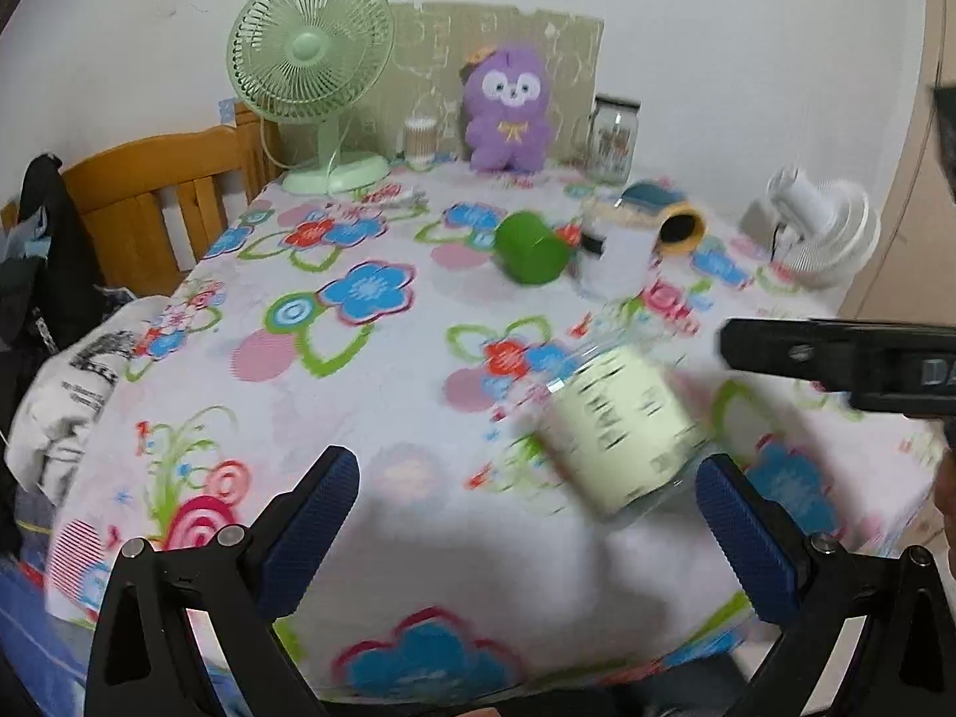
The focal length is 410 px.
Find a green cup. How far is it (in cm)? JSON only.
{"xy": [533, 256], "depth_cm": 32.2}
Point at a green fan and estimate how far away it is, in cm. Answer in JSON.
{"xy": [309, 47], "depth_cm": 33.2}
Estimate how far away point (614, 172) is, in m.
0.592
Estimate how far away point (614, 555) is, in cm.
17.0
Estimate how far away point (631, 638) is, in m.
0.137
